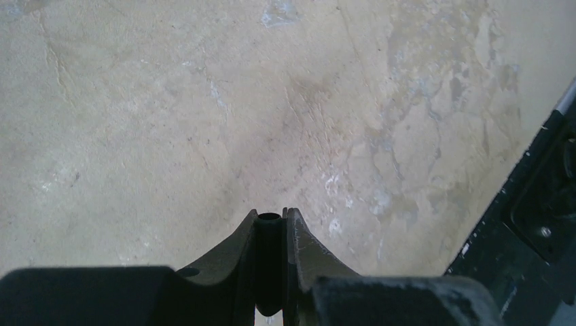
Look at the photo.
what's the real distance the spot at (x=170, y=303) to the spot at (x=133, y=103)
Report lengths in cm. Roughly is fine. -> Estimated: 19 centimetres.
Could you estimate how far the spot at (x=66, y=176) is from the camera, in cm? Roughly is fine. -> Somewhere near 18 centimetres.
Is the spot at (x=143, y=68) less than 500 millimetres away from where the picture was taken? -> yes
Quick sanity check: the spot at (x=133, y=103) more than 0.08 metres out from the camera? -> yes
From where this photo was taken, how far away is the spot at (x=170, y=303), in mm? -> Approximately 33 millimetres.
